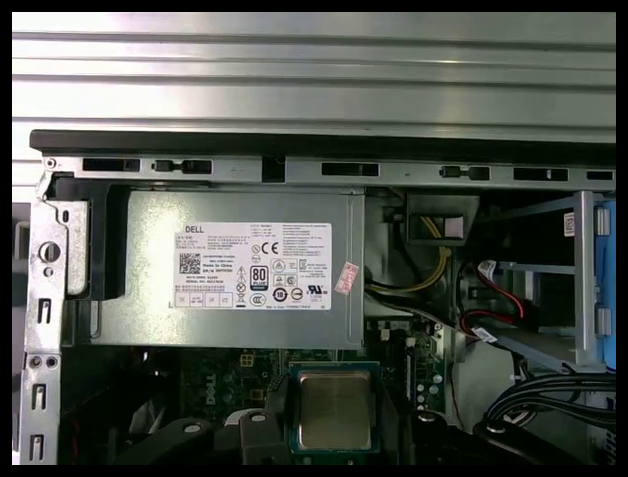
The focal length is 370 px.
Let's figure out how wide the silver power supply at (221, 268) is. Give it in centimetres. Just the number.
10.6
